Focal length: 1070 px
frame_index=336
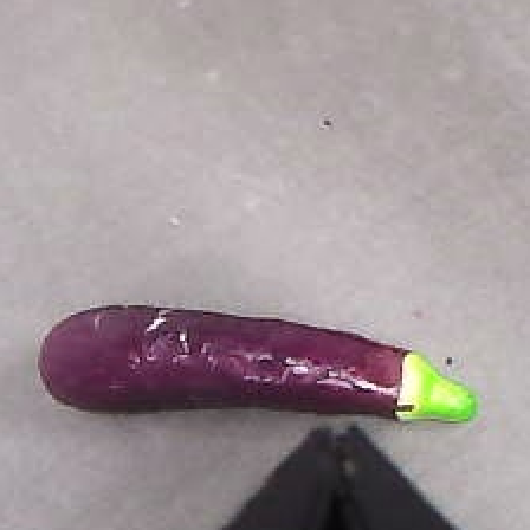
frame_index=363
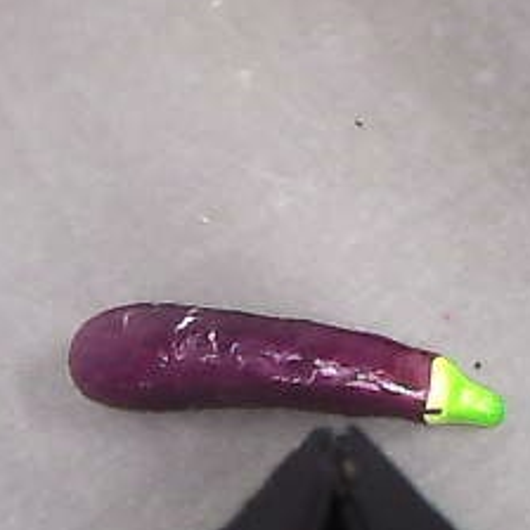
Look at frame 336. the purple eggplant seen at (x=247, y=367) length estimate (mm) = 153
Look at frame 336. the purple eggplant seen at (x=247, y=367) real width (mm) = 34
